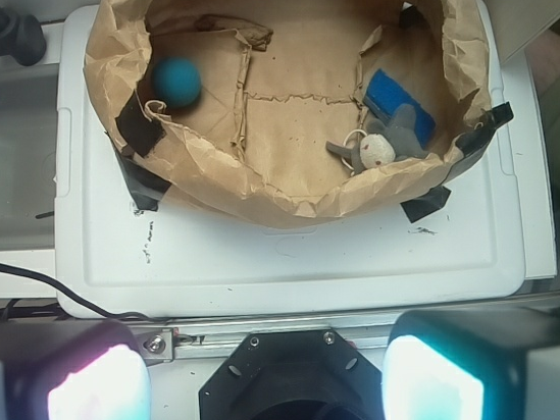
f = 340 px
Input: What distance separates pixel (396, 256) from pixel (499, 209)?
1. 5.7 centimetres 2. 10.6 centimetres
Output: 2
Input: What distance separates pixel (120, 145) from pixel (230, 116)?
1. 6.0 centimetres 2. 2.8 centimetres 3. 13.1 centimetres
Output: 3
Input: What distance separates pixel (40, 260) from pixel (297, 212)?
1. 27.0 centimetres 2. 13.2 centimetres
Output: 1
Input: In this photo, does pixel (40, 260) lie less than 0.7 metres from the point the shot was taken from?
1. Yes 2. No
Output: 1
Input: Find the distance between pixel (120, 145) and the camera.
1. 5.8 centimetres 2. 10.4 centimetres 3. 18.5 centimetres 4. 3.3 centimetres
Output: 3
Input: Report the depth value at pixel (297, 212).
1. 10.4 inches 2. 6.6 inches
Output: 2
